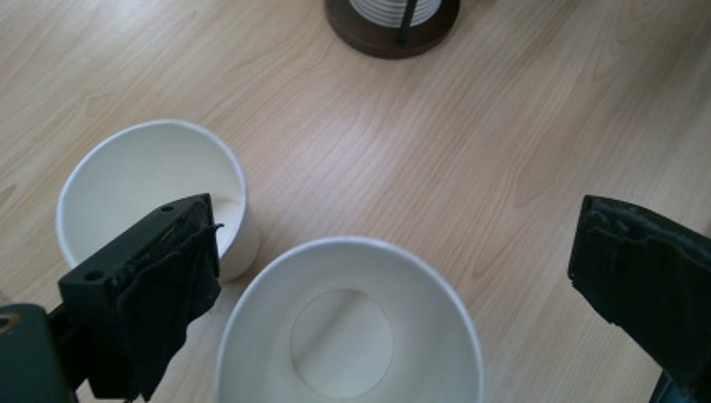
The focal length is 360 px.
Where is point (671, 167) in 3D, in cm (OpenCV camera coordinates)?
(23.2, -2.5, 26.3)

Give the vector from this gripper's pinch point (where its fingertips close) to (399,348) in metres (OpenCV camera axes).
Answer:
(0.016, 0.078, 0.095)

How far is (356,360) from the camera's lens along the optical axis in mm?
214

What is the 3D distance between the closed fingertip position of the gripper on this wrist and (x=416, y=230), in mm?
130

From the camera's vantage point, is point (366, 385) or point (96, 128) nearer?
point (366, 385)

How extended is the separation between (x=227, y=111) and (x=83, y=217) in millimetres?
126

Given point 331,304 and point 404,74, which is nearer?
point 331,304

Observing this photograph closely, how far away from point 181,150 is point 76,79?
0.159 meters

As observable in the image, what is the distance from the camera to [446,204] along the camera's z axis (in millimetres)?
245

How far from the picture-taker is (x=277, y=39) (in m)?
0.276

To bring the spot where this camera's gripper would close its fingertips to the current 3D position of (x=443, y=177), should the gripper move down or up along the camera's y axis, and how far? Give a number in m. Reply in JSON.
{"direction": "up", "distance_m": 0.023}

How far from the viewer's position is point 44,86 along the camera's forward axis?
0.837ft

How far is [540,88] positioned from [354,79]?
142 mm

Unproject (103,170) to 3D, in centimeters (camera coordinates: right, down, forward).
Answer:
(-11.0, -1.3, 15.8)

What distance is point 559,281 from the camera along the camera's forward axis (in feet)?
0.768

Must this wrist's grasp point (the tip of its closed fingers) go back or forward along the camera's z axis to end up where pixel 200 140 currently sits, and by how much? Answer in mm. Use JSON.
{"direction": "forward", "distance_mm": 53}

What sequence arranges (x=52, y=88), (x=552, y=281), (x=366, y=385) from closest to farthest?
1. (x=366, y=385)
2. (x=552, y=281)
3. (x=52, y=88)

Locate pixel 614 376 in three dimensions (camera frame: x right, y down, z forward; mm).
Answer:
(159, 107, 219)

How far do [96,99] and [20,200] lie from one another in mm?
81

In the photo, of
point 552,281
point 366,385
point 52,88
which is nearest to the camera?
point 366,385

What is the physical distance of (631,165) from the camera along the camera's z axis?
261 millimetres

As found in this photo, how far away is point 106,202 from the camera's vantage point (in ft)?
0.540

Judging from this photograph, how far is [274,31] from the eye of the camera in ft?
0.912

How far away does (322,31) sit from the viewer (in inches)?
11.02

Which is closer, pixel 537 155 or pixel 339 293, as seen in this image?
pixel 339 293

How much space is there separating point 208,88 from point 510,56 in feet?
0.757

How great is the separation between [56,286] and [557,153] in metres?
0.340
